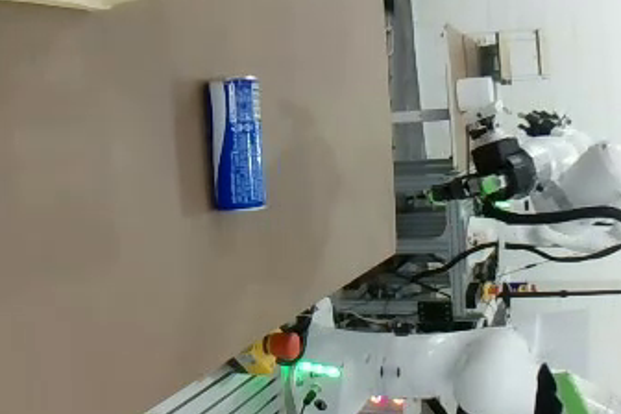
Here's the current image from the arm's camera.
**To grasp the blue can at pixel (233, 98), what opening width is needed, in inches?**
2.0 inches, roughly.

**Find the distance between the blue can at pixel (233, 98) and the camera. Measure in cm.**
Approximately 64.1 centimeters.

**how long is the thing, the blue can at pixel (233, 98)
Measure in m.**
Somewhere around 0.130 meters.

